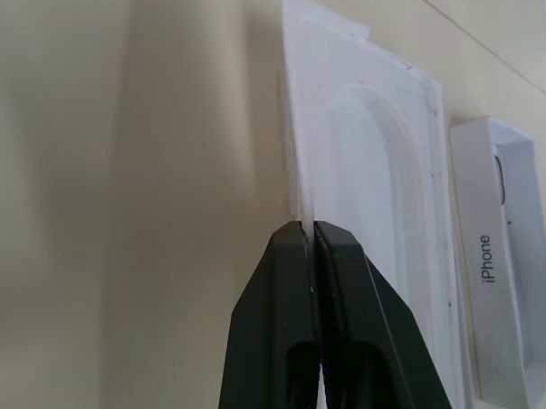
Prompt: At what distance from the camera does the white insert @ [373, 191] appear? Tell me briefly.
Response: The distance between the lens and the white insert @ [373, 191] is 14.1 centimetres.

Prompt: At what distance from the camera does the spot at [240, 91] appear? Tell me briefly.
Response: The distance between the lens and the spot at [240, 91] is 12.9 centimetres.

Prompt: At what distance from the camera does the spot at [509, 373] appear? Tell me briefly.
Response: The distance between the lens and the spot at [509, 373] is 23.0 centimetres.

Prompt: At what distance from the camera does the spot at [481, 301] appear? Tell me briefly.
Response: The distance between the lens and the spot at [481, 301] is 24.5 centimetres.

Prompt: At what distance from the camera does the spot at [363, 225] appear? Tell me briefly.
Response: The distance between the lens and the spot at [363, 225] is 13.5 centimetres.

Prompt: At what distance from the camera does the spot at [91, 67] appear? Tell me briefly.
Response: The distance between the lens and the spot at [91, 67] is 9.7 centimetres.

